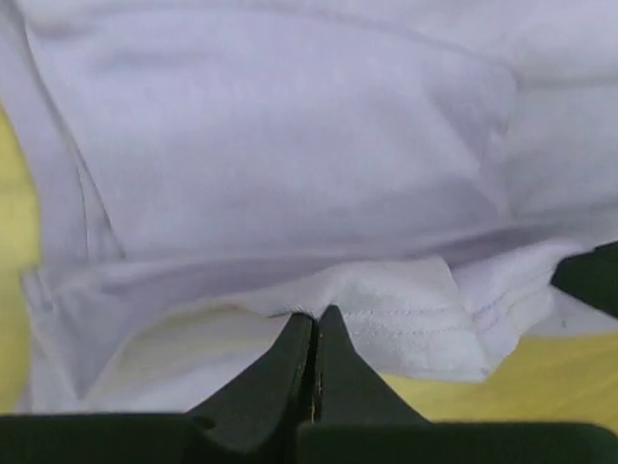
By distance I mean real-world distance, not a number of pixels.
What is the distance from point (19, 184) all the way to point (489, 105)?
231mm

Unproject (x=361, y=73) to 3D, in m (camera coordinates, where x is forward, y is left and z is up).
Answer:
(0.277, -0.026, 0.078)

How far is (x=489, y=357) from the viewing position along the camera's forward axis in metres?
0.213

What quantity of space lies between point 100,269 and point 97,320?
22mm

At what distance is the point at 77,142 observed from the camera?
24.4 cm

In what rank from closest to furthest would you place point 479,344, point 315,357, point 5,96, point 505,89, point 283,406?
point 283,406
point 315,357
point 479,344
point 5,96
point 505,89

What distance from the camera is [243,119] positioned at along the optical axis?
263 mm

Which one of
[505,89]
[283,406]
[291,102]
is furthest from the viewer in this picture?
[505,89]

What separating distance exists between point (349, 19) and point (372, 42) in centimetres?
1.6

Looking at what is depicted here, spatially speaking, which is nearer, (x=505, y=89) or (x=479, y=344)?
(x=479, y=344)

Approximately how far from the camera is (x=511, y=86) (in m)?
0.300

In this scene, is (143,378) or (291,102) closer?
(143,378)

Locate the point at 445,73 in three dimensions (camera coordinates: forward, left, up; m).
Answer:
(0.289, -0.071, 0.082)

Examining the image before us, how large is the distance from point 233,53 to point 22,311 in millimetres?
146

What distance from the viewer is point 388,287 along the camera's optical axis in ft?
0.590

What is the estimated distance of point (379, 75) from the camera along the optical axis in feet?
0.917

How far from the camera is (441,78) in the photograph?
11.36 inches

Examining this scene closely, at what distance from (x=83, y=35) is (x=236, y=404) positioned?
0.693 ft

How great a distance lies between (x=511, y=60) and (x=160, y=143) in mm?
189

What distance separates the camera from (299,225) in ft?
0.902

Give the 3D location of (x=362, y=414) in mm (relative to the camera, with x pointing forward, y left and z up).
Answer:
(77, -8, -26)

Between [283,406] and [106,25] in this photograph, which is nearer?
[283,406]

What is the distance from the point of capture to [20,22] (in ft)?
0.778
